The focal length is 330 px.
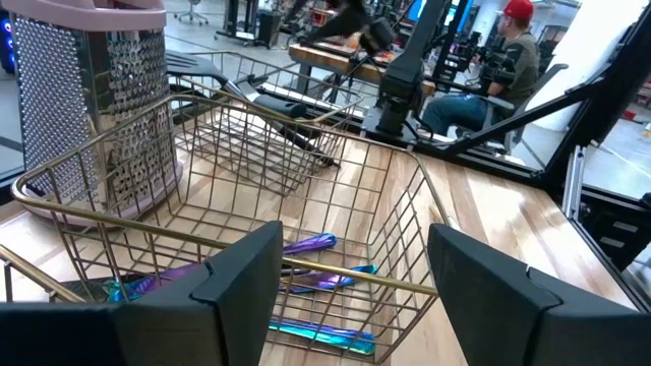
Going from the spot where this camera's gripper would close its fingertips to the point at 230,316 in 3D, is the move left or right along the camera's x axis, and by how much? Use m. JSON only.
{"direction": "left", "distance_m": 0.029}

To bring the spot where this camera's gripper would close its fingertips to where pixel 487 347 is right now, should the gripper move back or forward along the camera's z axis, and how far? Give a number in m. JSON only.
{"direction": "back", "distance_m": 0.035}

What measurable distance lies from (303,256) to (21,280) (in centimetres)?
24.7

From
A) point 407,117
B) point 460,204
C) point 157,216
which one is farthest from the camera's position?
point 407,117

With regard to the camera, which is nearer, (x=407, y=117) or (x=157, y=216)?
(x=157, y=216)

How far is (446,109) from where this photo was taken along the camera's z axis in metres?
1.91

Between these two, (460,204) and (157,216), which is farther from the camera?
(460,204)

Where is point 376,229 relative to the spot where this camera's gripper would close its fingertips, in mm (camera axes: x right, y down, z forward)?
(57, 41, 342)

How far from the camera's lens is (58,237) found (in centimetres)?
31.7

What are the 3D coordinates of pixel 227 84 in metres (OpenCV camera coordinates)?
(-0.148, -0.149, 0.485)

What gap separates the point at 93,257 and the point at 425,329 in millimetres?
323

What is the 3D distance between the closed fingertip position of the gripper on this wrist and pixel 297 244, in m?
0.27

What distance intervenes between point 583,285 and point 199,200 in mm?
523

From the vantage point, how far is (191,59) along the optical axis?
0.49 meters

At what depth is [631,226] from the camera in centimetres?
70.0

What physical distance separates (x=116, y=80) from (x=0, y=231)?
0.18 meters

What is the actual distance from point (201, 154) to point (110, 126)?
0.746ft

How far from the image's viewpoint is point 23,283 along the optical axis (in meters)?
0.27

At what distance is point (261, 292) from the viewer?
83mm

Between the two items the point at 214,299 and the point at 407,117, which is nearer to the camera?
the point at 214,299

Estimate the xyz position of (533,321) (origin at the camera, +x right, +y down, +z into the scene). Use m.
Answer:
(0.038, 0.025, 0.060)

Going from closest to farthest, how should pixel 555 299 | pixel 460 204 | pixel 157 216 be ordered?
pixel 555 299 → pixel 157 216 → pixel 460 204

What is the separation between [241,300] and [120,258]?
30.4cm

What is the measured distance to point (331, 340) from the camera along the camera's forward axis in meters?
0.28

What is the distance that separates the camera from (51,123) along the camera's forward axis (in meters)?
0.28

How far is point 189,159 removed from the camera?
0.50m

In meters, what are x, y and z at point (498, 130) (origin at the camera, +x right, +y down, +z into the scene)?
(0.365, -0.117, 0.698)
